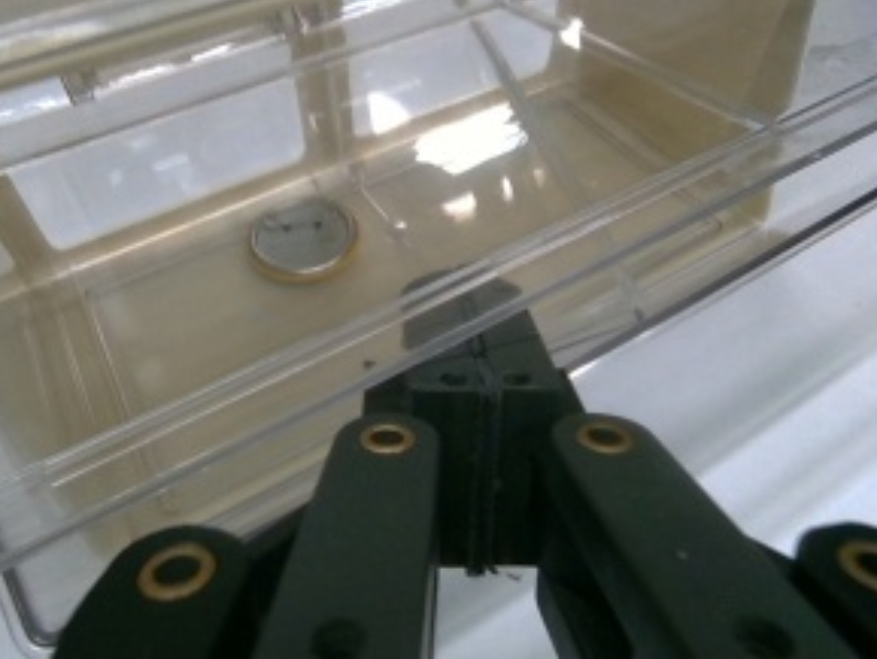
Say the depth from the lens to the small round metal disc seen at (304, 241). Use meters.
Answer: About 0.258m.
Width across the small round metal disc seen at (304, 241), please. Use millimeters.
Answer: Something like 40mm.
